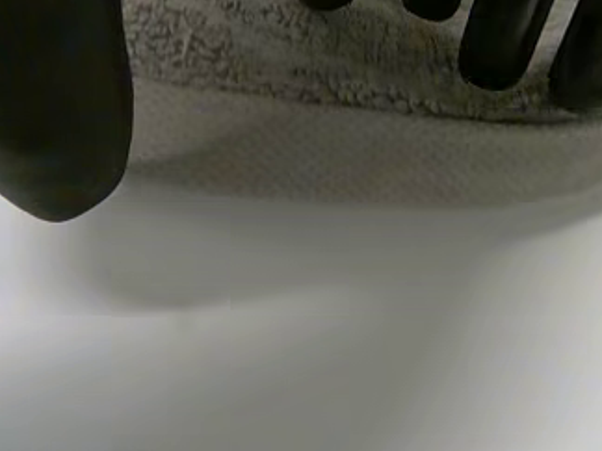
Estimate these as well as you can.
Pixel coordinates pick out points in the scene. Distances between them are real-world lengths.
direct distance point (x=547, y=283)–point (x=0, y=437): 107mm
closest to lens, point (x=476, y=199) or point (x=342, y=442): point (x=342, y=442)
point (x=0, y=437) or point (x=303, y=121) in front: point (x=0, y=437)
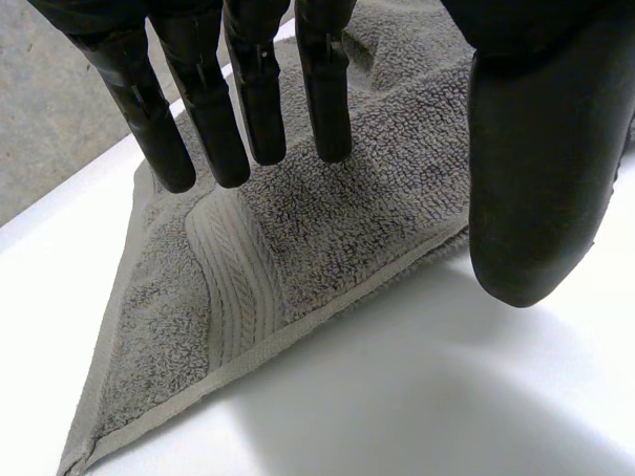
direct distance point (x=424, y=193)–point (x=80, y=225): 357mm
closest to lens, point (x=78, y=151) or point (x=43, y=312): point (x=43, y=312)
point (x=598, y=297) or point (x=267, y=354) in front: point (x=598, y=297)
